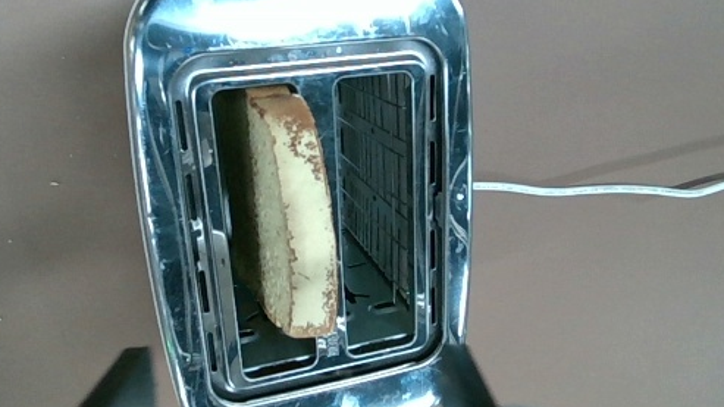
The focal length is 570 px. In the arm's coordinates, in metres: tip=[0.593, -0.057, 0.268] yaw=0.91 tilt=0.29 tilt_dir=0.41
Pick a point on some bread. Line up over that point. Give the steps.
Bread: pixel (282, 244)
Spot straight below the gripper: (255, 243)
Offset right in the picture ≈ 0.009 m
Offset up in the picture ≈ 0.007 m
Picture right, in the arm's axes = (cos(yaw), sin(yaw)) = (cos(0.91), sin(0.91)) = (0.614, 0.790)
Picture up, in the arm's axes = (-sin(yaw), cos(yaw)) = (-0.790, 0.614)
Move = offset right × picture right + offset up × picture up = 0.009 × (0.614, 0.790) + 0.007 × (-0.790, 0.614) = (0.000, 0.011) m
New position = tip + move = (0.593, -0.057) + (0.000, 0.011) = (0.593, -0.046) m
Length of the move = √(0.000² + 0.011²) = 0.011 m
Lined up before the move (within 0.02 m)? 0.011 < 0.02, so yes
